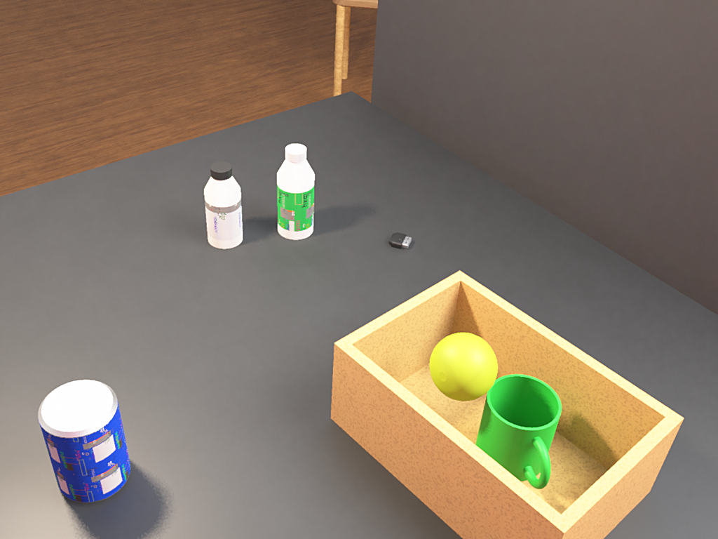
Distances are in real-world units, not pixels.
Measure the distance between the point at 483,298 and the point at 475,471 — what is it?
0.792 ft

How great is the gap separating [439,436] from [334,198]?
59.8cm

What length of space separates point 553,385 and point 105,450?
48.3 cm

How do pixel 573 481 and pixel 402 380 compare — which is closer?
pixel 573 481

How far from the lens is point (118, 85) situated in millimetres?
3007

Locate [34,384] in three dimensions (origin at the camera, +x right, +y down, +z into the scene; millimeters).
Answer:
(-384, 135, 928)

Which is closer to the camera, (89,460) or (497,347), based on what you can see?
(89,460)

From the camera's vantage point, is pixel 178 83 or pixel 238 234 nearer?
pixel 238 234

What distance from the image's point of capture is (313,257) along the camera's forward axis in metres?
1.149

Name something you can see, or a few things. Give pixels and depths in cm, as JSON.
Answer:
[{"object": "can", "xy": [85, 440], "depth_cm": 74.5}, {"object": "plug", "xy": [400, 241], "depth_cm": 117.6}]

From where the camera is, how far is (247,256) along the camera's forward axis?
114.3 centimetres

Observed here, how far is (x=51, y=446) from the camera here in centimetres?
75.6

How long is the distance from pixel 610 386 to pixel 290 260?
1.645 feet

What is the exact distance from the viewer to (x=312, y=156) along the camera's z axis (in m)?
1.376

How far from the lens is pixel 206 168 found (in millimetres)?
1327

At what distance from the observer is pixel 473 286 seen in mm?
926

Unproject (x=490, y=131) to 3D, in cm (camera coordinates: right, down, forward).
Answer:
(23.6, -24.7, 141.0)

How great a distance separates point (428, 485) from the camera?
807mm
